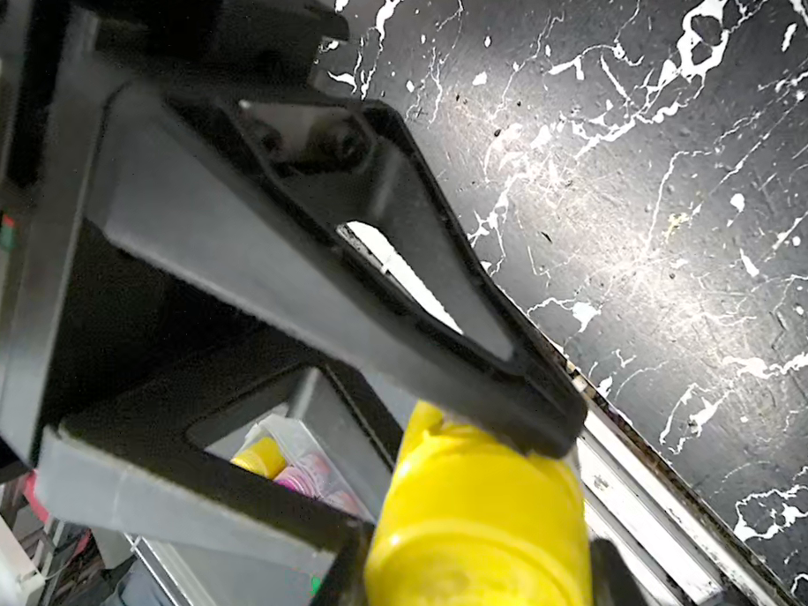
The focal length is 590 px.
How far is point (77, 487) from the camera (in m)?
0.101
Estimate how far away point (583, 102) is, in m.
0.318
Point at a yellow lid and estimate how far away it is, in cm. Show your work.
Pixel: (478, 574)
Endpoints: (377, 525), (590, 592)
Span in the image = sqrt((590 - 377)^2 + (592 - 525)^2) = 223 px
True span ≈ 2.9 cm
Depth = focal length * true span / span in the image = 590 * 2.9 / 223 = 7.7 cm
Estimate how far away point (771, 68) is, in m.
0.273
